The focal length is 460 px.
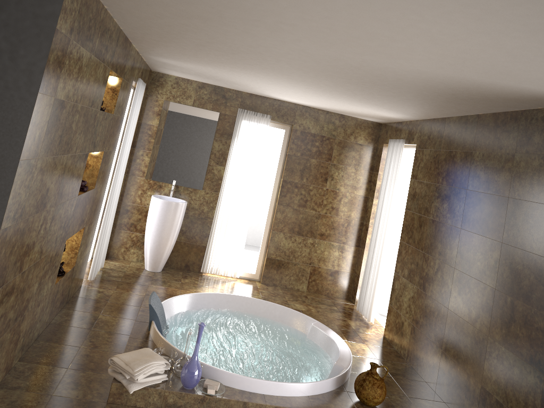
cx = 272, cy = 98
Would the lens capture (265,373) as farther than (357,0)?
Yes

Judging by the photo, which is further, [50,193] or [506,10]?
[50,193]

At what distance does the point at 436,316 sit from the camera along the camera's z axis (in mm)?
4247

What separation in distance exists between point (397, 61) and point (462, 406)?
2827 millimetres

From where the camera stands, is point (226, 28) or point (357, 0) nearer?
point (357, 0)

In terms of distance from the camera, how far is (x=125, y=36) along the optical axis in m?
4.14

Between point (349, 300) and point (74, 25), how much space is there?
17.5 feet

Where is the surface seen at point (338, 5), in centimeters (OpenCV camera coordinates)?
(32, -45, 225)

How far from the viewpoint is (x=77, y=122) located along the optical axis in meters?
3.25

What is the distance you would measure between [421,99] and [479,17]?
2237 mm

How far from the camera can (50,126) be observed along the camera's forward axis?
2695mm

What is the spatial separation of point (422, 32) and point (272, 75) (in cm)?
239

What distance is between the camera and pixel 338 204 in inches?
254

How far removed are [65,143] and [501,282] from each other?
3362 mm

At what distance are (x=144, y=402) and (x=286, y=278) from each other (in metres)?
3.54

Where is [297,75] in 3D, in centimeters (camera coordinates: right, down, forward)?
(24, -22, 431)

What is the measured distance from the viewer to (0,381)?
2.86 meters

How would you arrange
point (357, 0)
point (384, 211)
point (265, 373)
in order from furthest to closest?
point (384, 211) > point (265, 373) > point (357, 0)

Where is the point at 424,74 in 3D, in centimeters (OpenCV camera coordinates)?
(108, -17, 324)

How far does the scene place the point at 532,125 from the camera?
357cm

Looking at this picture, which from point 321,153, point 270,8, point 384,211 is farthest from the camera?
point 321,153

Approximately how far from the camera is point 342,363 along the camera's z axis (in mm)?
3713

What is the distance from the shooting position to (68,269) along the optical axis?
13.4ft
